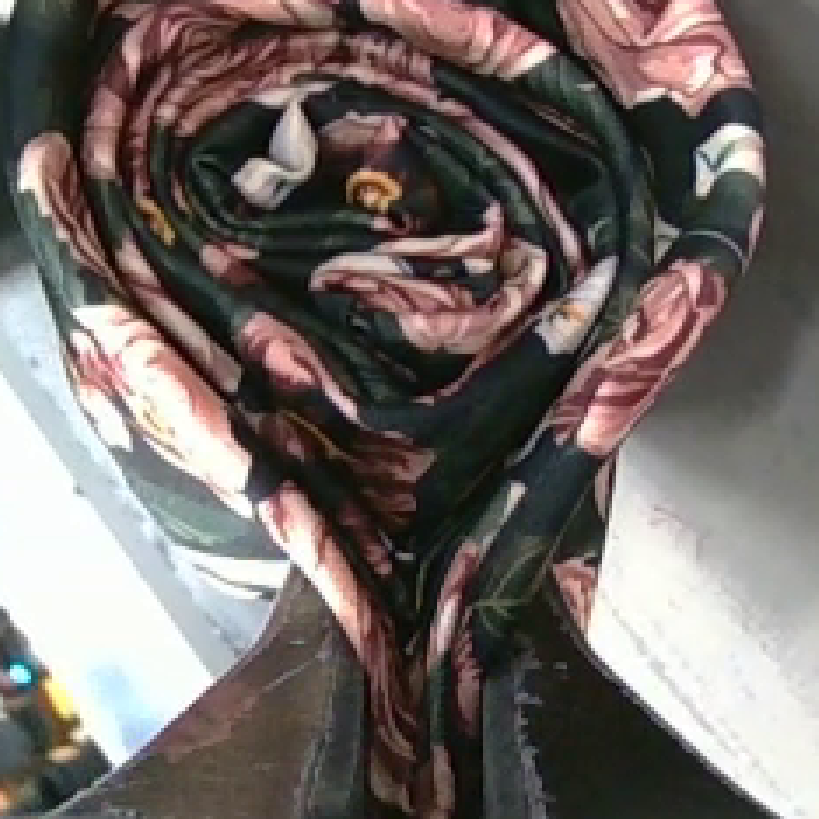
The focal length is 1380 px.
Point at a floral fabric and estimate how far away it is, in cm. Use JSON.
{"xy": [390, 176], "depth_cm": 13.7}
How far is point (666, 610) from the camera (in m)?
0.194
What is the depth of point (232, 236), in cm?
13.2
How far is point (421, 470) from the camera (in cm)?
12.4
